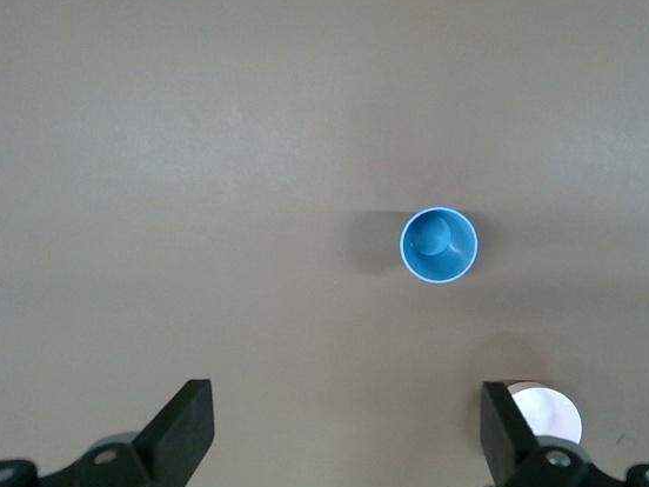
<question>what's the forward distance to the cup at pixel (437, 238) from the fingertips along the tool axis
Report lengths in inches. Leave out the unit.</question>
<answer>17.2</answer>
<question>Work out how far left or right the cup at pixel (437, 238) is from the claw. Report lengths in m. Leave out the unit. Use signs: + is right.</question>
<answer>+0.092</answer>
